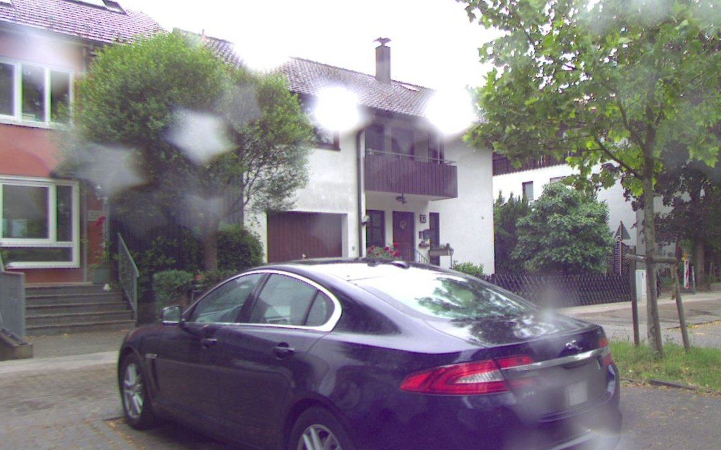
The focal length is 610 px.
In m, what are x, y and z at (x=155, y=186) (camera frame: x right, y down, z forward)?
(-3.78, -0.68, 11.87)

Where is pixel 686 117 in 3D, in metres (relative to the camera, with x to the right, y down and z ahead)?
(4.53, -1.45, 8.22)

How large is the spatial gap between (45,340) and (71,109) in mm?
4070

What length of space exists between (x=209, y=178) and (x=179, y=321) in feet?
22.9

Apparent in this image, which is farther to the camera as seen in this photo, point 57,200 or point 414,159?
point 414,159

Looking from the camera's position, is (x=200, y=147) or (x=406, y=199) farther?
(x=406, y=199)

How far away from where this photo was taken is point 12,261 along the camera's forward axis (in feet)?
49.0

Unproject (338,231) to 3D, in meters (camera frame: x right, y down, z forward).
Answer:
(-0.58, 0.18, 17.67)

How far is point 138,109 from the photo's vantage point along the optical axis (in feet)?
35.7

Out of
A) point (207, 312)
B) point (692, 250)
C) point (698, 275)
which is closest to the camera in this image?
point (207, 312)

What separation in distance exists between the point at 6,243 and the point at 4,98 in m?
5.88

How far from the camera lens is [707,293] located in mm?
20706

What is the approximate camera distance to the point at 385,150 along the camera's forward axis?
1999 centimetres

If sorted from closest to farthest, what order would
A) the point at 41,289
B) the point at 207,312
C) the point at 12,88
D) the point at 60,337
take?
the point at 207,312, the point at 60,337, the point at 41,289, the point at 12,88

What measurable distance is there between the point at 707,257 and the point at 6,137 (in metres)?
24.3

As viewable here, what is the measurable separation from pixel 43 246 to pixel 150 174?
5.89m

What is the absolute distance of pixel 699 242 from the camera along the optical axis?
76.9 ft

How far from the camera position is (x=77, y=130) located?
11.1m

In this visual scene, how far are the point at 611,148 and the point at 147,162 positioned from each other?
796 centimetres

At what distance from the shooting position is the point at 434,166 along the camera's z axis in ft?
63.2

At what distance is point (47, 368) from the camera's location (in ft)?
27.0

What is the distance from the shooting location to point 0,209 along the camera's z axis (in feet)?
48.9

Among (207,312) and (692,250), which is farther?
(692,250)
